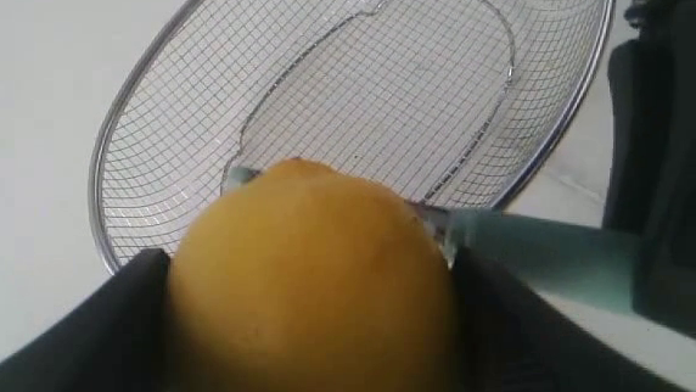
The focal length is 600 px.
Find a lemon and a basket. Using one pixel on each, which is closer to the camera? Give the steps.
Lemon: at (314, 304), depth ≈ 8.9 cm
Basket: at (160, 96), depth ≈ 34.6 cm
Compare the depths: 8.9 < 34.6
Closer to the camera: lemon
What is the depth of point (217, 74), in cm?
37.0
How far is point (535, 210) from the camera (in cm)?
30.9
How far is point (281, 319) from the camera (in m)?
0.089
